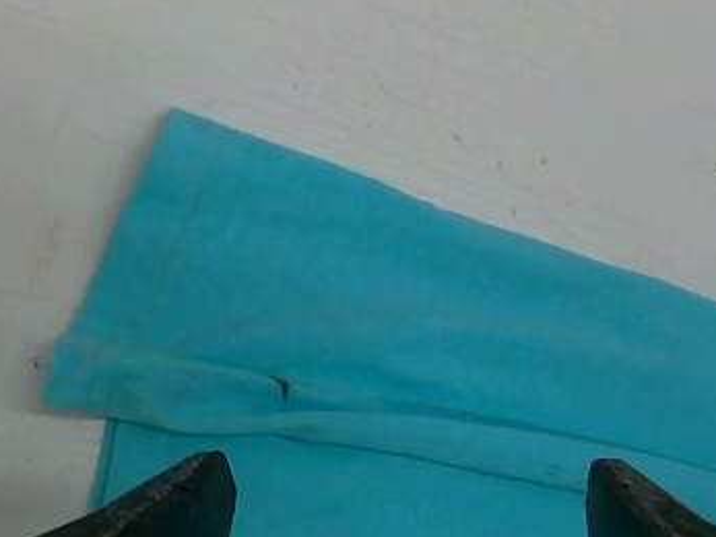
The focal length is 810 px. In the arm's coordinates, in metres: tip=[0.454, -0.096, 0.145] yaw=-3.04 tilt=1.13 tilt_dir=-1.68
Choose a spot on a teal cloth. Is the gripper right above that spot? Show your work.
Teal cloth: at (411, 374)
Where the gripper would land: (265, 504)
Offset right in the picture ≈ 0.049 m
Offset up in the picture ≈ 0.047 m
Picture right, in the arm's axes = (cos(yaw), sin(yaw)) = (cos(-3.04), sin(-3.04)) = (-0.995, -0.101)
Picture up, in the arm's axes = (-sin(yaw), cos(yaw)) = (0.101, -0.995)
Move = offset right × picture right + offset up × picture up = 0.049 × (-0.995, -0.101) + 0.047 × (0.101, -0.995) = (-0.044, -0.052) m
New position = tip + move = (0.454, -0.096) + (-0.044, -0.052) = (0.410, -0.148) m
Length of the move = √((-0.044)² + (-0.052)²) = 0.068 m
Lined up (within 0.02 m)? 0.068 ≥ 0.02, so no
